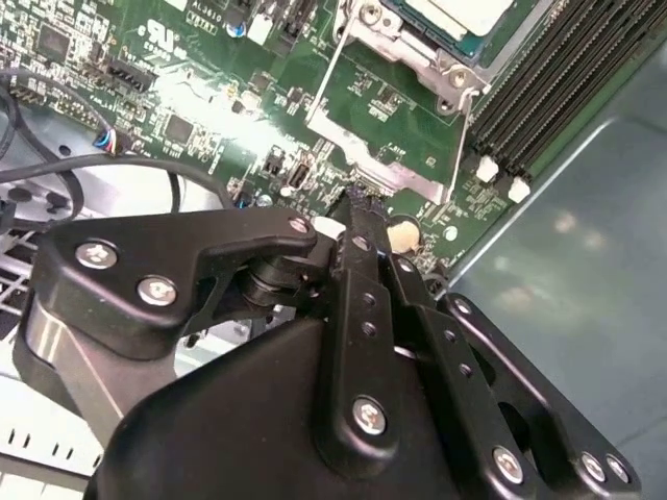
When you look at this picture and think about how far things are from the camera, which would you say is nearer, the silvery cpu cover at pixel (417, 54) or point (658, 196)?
Point (658, 196).
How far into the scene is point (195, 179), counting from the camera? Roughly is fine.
20 centimetres.
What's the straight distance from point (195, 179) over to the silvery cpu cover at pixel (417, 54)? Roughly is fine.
11 centimetres.
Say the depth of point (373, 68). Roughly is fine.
18 centimetres.
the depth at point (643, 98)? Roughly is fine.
17 centimetres.
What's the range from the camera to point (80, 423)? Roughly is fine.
18 centimetres.
